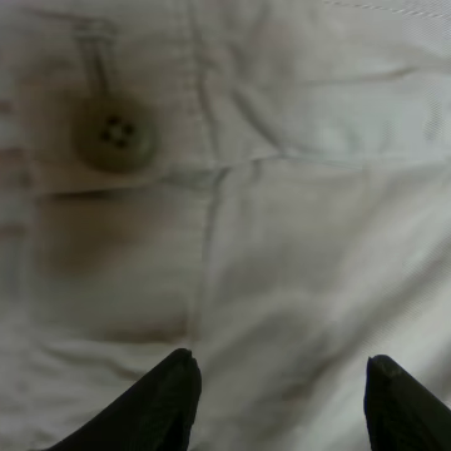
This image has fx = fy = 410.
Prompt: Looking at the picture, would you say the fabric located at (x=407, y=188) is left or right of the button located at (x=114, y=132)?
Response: right

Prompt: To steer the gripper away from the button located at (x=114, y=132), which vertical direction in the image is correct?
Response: down

